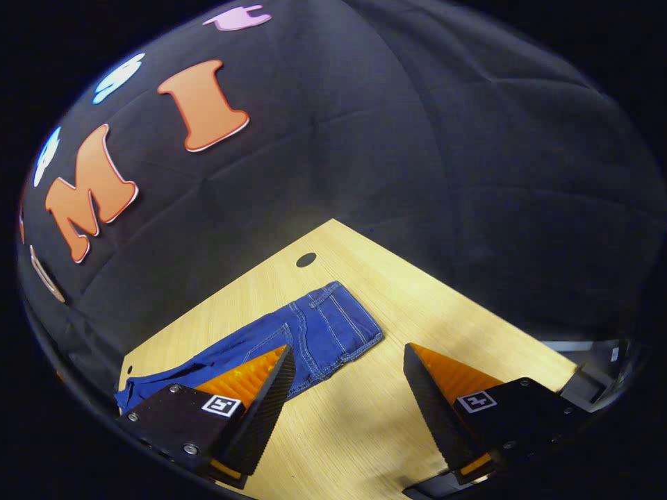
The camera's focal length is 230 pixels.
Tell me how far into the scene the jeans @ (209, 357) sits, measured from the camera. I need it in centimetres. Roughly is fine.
32 centimetres
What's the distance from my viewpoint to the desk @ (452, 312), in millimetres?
241 millimetres
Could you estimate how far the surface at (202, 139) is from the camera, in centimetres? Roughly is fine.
37 centimetres
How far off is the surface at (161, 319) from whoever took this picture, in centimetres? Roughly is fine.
52 centimetres
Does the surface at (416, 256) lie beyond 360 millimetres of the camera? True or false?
true
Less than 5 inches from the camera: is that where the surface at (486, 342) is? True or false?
false
